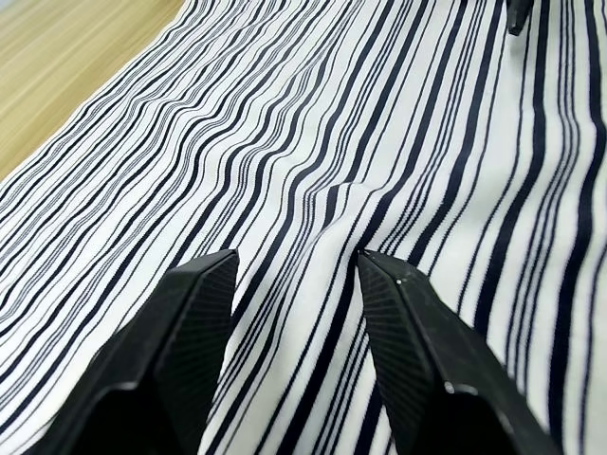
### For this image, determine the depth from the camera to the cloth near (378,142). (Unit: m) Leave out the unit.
0.135

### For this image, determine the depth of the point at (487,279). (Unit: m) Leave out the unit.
0.089

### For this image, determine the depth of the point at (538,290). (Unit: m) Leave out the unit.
0.084

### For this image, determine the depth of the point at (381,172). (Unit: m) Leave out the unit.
0.125

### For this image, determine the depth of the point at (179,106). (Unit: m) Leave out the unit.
0.188

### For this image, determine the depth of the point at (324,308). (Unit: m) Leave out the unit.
0.101

